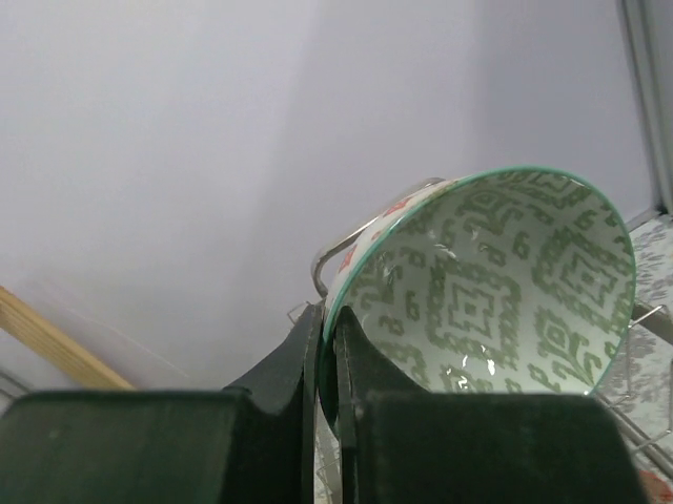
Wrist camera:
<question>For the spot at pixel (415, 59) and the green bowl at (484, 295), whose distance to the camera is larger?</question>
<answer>The spot at pixel (415, 59)</answer>
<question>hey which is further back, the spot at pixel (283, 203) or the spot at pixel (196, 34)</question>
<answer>The spot at pixel (283, 203)</answer>
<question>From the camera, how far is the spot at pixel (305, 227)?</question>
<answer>0.697 m</answer>
